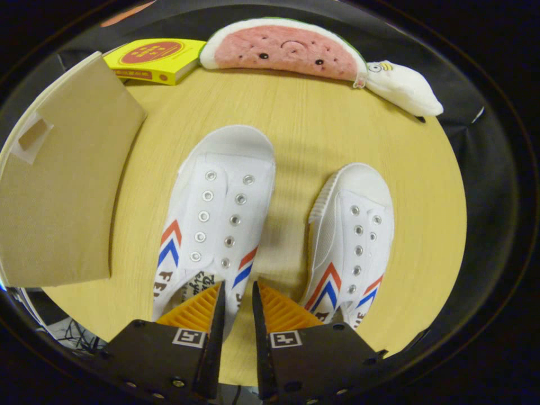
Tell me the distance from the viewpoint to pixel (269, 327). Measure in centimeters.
~7.5 centimeters
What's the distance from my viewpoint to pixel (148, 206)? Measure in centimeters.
~15.4 centimeters
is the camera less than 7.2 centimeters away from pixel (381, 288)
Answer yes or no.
No
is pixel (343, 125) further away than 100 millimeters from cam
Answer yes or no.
Yes
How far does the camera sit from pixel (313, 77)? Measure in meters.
~0.249 meters
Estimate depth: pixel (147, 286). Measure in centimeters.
~13.4 centimeters
